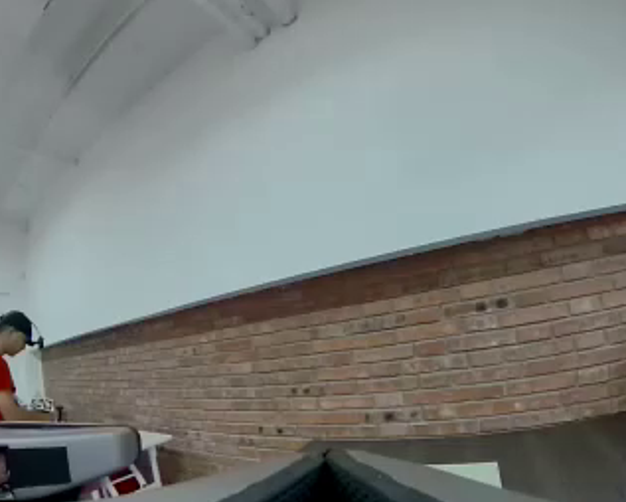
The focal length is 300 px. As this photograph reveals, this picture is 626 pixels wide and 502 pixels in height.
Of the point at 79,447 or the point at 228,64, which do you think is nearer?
the point at 79,447

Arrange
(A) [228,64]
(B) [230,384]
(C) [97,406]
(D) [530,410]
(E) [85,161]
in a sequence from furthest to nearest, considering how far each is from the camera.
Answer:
(E) [85,161] → (C) [97,406] → (A) [228,64] → (B) [230,384] → (D) [530,410]

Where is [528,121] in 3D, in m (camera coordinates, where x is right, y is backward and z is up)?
(0.706, -0.847, 0.460)

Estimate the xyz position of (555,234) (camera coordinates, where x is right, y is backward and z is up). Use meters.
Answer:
(0.831, -0.856, 0.086)

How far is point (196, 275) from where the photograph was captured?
4.603 ft

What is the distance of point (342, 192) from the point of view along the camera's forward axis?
1114 millimetres

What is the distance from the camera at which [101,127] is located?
2363 mm

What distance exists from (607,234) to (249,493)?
49.12 inches

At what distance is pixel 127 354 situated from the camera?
1819mm

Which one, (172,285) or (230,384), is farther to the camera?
(172,285)

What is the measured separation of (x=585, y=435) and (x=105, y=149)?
133.45 inches

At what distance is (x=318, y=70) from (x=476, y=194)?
919 mm

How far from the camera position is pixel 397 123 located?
3.511 ft

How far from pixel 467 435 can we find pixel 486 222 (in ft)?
2.403

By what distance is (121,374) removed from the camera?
1826mm

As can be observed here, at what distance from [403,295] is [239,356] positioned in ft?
2.707

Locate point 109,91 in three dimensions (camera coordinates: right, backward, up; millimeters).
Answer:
(-1609, -2066, 1312)

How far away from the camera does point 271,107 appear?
1.394m

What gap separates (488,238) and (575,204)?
0.311 meters

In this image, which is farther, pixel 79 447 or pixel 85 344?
pixel 85 344

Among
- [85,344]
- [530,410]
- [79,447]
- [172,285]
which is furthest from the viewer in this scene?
[85,344]

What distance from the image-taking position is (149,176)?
1.794 meters

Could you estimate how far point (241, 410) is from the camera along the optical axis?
4.225ft
